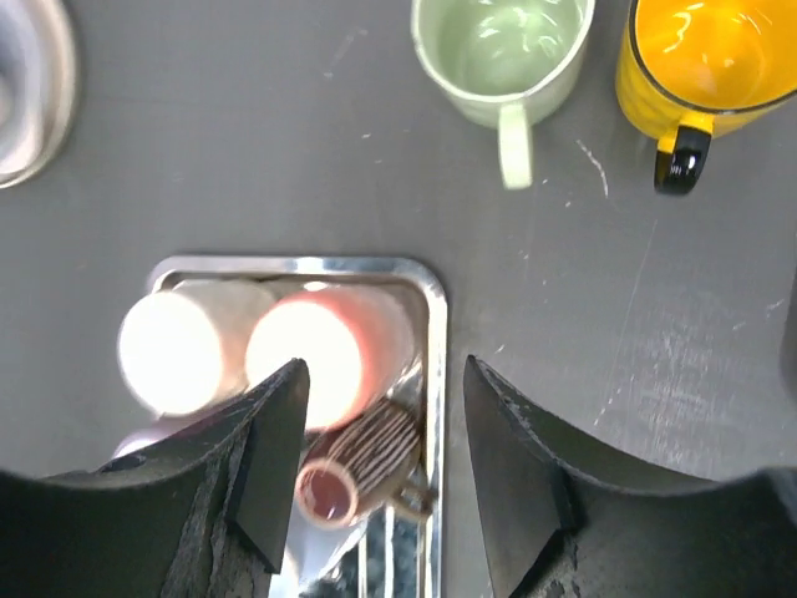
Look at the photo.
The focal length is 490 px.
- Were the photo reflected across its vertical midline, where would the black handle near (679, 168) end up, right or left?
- Left.
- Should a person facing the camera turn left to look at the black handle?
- Yes.
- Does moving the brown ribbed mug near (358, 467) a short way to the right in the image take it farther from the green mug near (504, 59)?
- No.
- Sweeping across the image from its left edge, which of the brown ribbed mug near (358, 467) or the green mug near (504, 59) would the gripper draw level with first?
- The brown ribbed mug.
